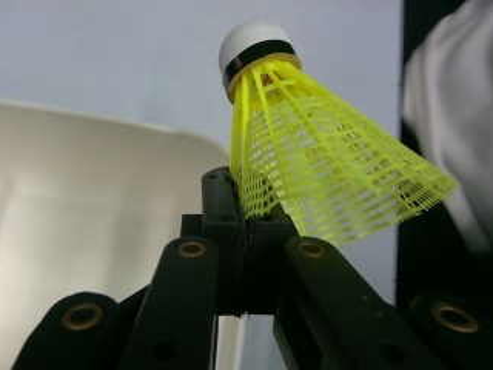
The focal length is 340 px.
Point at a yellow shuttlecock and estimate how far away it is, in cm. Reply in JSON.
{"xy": [319, 164], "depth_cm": 8.8}
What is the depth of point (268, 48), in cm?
9.5
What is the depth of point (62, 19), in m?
0.360
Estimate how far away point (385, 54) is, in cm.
35.8
